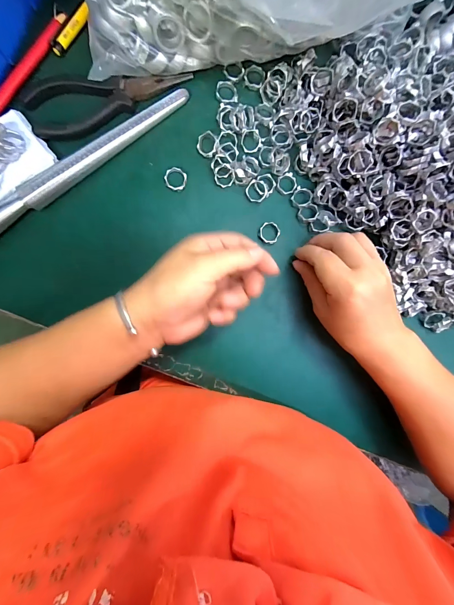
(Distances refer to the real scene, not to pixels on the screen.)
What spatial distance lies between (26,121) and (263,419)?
33.9cm

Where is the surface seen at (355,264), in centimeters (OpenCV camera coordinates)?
(10.8, -3.2, 21.9)

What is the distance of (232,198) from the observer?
0.269 meters

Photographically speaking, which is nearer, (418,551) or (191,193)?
(418,551)

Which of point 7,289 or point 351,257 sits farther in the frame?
point 7,289

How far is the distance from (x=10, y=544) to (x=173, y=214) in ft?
0.813

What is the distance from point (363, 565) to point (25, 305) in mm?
322

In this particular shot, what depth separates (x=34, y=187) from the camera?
0.229 meters

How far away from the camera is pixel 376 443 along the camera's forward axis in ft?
0.947

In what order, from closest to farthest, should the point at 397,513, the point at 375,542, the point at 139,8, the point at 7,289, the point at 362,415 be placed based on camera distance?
the point at 375,542, the point at 397,513, the point at 139,8, the point at 7,289, the point at 362,415

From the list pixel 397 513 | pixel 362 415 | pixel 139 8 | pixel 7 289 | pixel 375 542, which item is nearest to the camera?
pixel 375 542

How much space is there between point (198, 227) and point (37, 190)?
0.476 ft

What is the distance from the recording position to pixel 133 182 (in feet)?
0.846

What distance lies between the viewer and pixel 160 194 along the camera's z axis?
0.261 meters

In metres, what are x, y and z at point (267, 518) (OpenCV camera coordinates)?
(0.023, 0.125, 0.151)

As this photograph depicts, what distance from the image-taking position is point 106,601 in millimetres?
96

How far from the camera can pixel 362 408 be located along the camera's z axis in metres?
0.289

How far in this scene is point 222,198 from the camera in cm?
26.9

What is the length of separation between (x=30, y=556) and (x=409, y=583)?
0.598 feet

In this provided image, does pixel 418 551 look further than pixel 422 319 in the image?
No

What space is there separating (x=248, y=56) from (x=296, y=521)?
0.374 metres

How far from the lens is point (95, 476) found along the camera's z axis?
5.45 inches

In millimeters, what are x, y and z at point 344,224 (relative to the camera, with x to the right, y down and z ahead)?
(125, -82, 277)
